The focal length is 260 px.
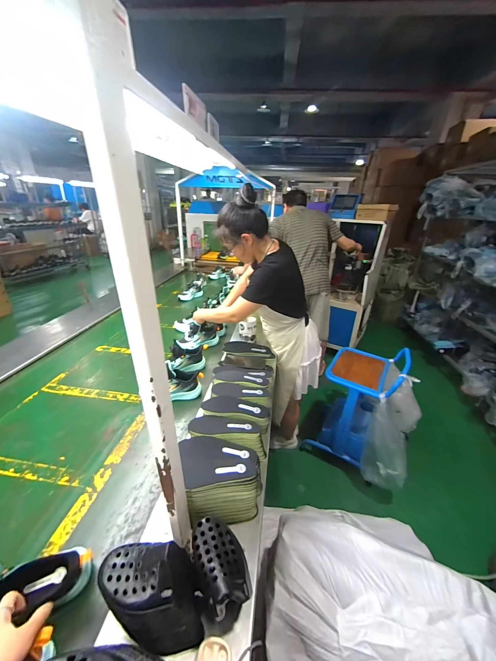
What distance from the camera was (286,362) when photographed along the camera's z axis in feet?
3.820

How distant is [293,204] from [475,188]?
1.325 metres

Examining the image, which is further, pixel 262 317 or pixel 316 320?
pixel 316 320

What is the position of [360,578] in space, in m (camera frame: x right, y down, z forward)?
(0.256, 0.568, 0.587)

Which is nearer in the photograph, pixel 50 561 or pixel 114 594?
pixel 114 594

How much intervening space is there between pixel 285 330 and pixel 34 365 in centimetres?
107.8

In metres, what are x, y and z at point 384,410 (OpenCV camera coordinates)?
(0.611, 0.360, 1.147)

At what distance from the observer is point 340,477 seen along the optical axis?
1.404 m

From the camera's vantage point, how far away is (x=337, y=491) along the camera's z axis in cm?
139.4

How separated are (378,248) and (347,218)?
0.364 meters

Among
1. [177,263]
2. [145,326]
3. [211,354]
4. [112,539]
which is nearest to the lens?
[145,326]

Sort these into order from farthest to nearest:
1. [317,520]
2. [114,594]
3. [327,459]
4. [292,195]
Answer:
1. [292,195]
2. [327,459]
3. [317,520]
4. [114,594]

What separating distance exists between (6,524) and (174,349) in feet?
2.028

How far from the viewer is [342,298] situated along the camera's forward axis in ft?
7.363

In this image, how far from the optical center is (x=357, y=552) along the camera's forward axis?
0.650 meters

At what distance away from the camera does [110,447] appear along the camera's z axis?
2.410 feet

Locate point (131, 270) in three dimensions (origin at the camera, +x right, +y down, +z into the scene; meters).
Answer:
(-0.113, -0.058, 0.249)

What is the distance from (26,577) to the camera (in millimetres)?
420

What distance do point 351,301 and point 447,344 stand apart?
889 millimetres

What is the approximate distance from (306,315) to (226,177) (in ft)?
5.814

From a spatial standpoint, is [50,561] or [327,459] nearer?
[50,561]

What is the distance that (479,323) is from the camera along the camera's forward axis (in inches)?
76.71

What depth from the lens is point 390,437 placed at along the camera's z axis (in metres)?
1.192
